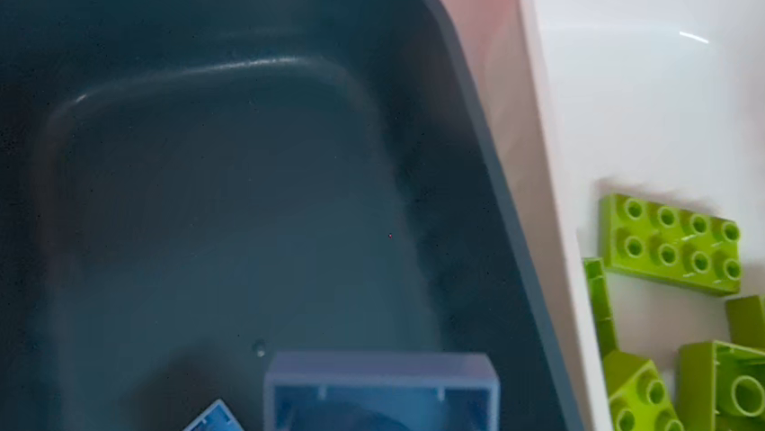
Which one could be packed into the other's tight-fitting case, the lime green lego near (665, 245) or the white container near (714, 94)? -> the lime green lego
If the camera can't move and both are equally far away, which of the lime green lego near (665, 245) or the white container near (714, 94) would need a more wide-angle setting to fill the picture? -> the white container
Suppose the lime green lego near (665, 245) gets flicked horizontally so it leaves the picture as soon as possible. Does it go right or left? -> right
